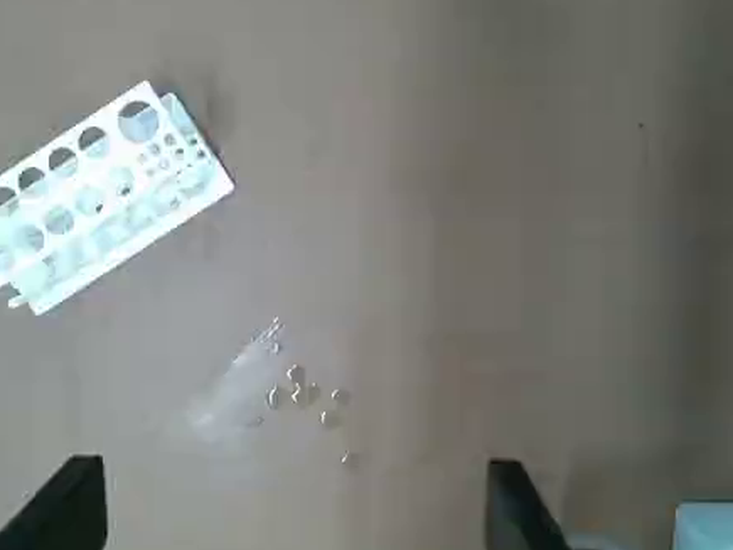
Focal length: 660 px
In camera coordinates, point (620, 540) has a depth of 66.2 centimeters.
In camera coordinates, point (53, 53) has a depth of 55.7 centimeters.
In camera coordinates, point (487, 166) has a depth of 59.3 centimeters.
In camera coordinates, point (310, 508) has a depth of 64.1 centimeters.
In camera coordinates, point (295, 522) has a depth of 64.3 centimeters.
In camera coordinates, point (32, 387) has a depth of 60.8 centimeters.
